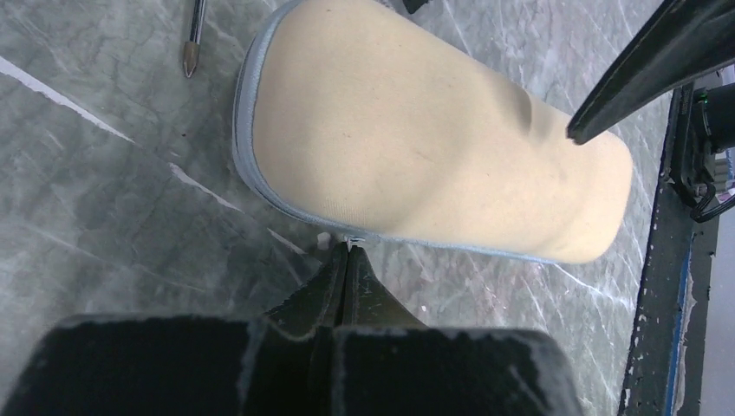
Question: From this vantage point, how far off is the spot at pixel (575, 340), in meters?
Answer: 0.241 m

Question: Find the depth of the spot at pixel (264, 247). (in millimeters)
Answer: 140 mm

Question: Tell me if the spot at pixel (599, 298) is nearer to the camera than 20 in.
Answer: yep

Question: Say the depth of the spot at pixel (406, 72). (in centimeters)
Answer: 10.7 cm

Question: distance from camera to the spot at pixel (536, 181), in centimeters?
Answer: 13.1 cm

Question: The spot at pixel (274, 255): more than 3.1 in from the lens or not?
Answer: yep

